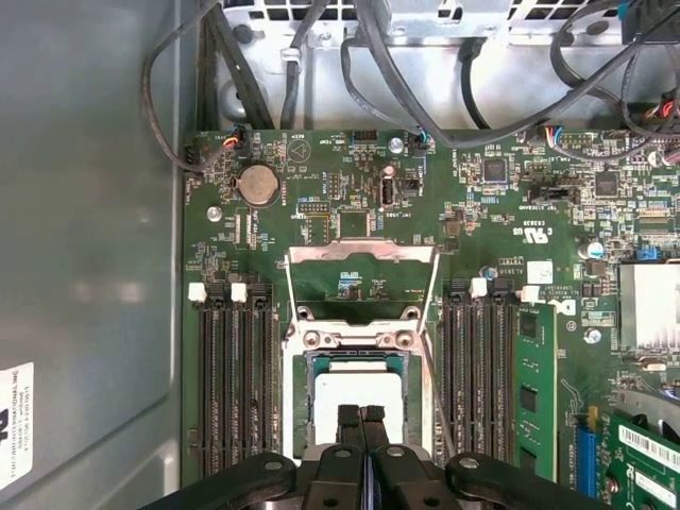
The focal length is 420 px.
**For this image, determine the depth of the thin windowed metal cpu cover at (x=361, y=254).**
216 mm

**Which one is more in the foreground, the surface at (x=661, y=130) or the surface at (x=307, y=482)?**
The surface at (x=307, y=482)

**How far is the surface at (x=350, y=494) from me, looking through this camera?**
89 mm

**Which is nearer in depth, the surface at (x=203, y=89) or the surface at (x=44, y=286)?**
The surface at (x=44, y=286)

**Which is the more faraway one, the surface at (x=342, y=427) or the surface at (x=612, y=71)?**
The surface at (x=612, y=71)

